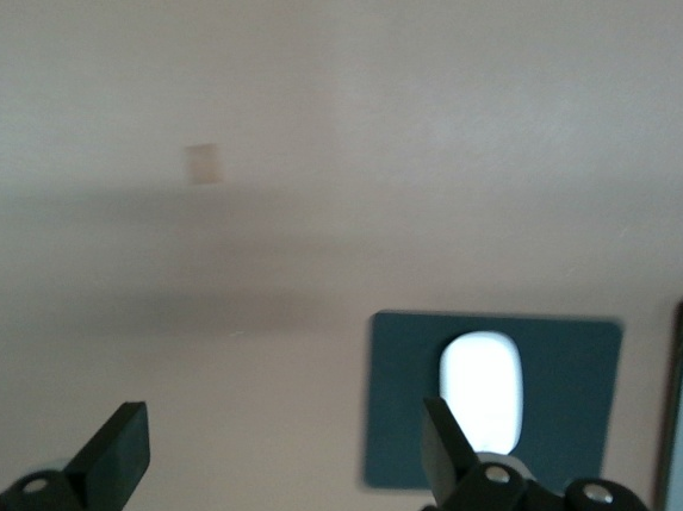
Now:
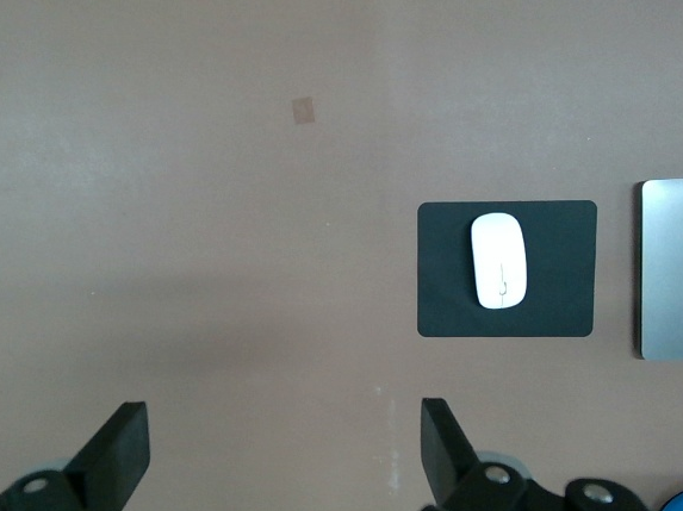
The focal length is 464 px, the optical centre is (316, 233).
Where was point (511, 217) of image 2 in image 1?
[506, 337]
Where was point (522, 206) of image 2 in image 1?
[521, 322]
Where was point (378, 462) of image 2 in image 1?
out of view
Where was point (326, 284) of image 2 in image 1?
[237, 414]
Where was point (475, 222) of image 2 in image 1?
[453, 342]
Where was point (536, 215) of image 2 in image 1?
[541, 335]
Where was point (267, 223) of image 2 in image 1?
[154, 326]
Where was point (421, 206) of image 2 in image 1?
[378, 314]
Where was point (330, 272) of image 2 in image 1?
[244, 398]
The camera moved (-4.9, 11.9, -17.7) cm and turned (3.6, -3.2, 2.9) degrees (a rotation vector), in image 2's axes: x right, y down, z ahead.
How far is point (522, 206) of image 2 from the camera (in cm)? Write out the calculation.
In image 1: (521, 322)
Lens distortion: small
With the camera's turn undone = (521, 322) rotated by (-3.6, 3.2, -2.9) degrees = (561, 344)
Shift in y = 344 - 206 = 138 px
Pixels from centre = 344 - 233 = 111 px
Depth = (focal length * move down - pixels from centre * move ahead) / shift = (464 * 11.9 - 111 * (-17.7)) / 138 = (5521.6 - (-1964.7)) / 138 = 7486.3 / 138 = 54.2 cm
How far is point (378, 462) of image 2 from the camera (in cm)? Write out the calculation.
In image 1: out of view, so can't triangulate
Depth ≈ 57.7 cm
